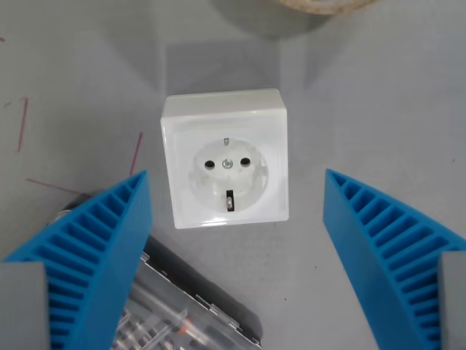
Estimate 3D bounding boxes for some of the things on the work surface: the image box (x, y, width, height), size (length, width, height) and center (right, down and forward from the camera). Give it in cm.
white power socket: [161, 89, 127, 139]; [6.0, 5.9, 5.0]; [-0.3, -1.2, 24.0] cm

